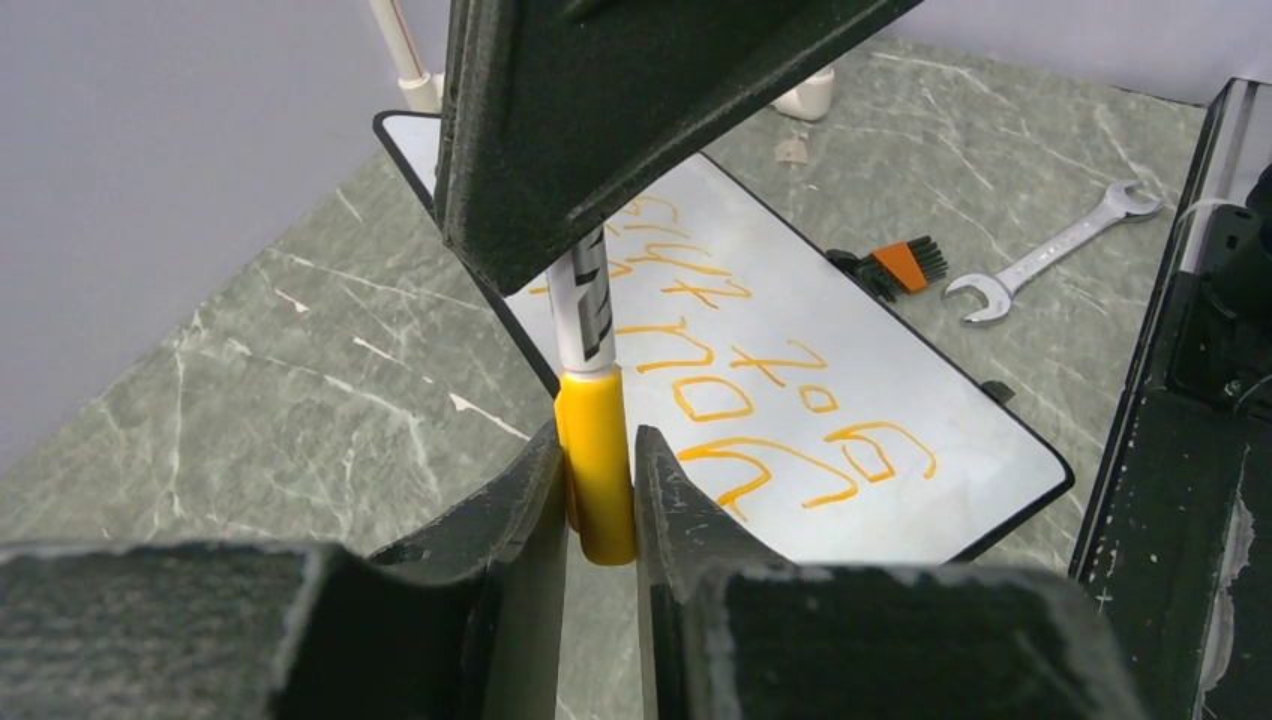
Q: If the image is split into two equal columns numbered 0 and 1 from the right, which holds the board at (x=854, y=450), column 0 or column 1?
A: Column 0.
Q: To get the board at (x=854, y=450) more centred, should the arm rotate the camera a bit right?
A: Yes.
